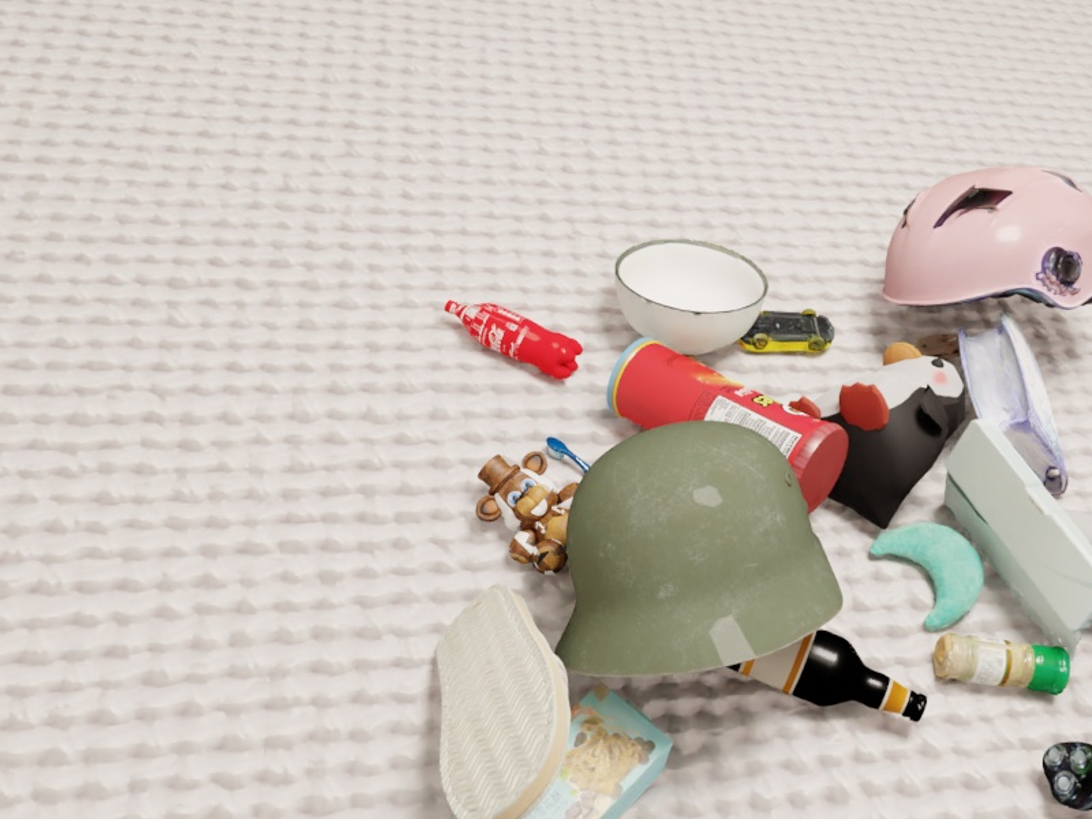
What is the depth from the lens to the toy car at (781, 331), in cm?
130.1
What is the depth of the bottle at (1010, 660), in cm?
107.2
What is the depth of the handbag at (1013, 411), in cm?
124.7
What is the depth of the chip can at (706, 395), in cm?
113.4
